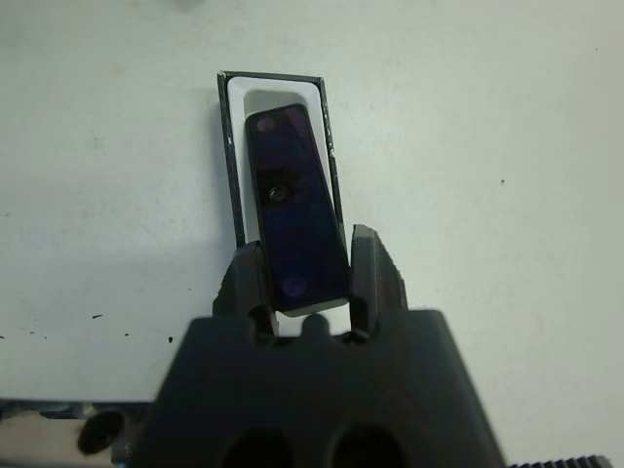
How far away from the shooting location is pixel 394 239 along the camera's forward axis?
0.548 ft

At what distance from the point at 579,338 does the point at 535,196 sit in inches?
4.10

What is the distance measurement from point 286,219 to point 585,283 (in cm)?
22.7

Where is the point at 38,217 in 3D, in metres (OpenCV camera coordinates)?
(-0.121, -0.014, 0.121)

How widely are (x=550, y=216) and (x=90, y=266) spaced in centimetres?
27.4

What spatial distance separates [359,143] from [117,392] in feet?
0.556

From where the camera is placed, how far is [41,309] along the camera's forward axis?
11.8 cm

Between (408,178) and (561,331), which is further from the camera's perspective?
(561,331)

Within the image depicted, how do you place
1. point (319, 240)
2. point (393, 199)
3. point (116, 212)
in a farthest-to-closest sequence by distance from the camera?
point (393, 199)
point (116, 212)
point (319, 240)

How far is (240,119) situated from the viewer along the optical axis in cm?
12.7

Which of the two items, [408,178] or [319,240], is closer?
[319,240]

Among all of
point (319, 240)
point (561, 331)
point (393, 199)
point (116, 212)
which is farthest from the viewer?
point (561, 331)

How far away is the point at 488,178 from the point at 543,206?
49 millimetres

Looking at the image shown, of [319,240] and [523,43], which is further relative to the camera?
[523,43]

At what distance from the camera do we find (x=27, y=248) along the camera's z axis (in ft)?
0.389

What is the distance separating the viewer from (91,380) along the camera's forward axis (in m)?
0.120

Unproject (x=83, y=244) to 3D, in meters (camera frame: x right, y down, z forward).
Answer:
(-0.104, -0.003, 0.125)

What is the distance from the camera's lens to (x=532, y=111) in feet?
0.680

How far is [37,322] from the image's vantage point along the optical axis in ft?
0.384

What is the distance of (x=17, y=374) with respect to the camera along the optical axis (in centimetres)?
11.3

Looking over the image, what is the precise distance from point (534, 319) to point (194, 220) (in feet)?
0.707

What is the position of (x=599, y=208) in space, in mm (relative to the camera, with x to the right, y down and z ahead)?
(212, -32, 217)

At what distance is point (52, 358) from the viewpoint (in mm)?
117
